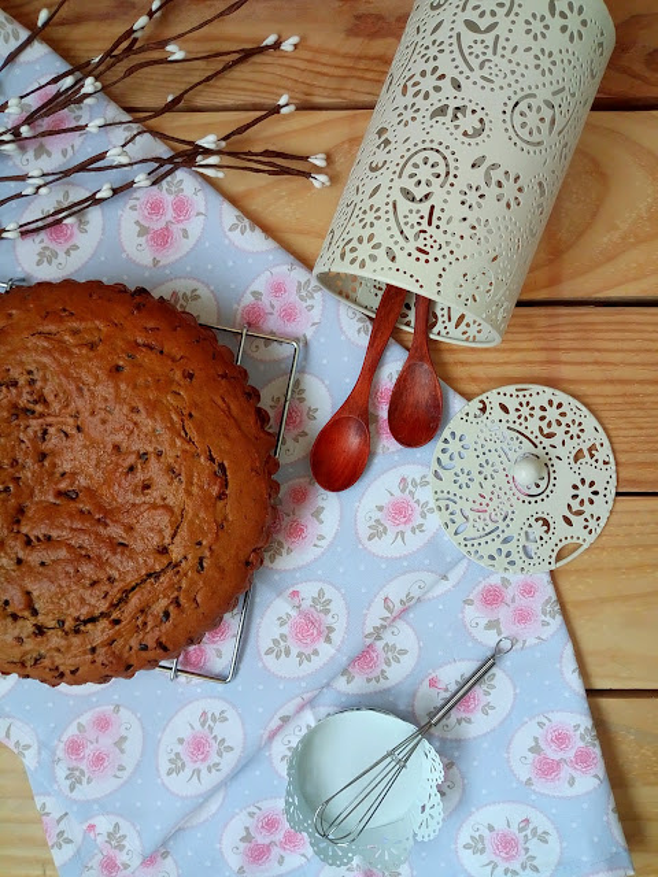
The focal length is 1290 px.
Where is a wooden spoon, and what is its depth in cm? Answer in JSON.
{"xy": [352, 414], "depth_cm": 77.8}
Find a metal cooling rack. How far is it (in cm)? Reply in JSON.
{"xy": [281, 425], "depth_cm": 78.8}
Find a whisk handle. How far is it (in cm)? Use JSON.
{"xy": [470, 683], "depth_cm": 77.8}
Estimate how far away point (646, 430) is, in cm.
79.0
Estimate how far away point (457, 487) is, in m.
0.784
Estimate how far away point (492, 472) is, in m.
0.784
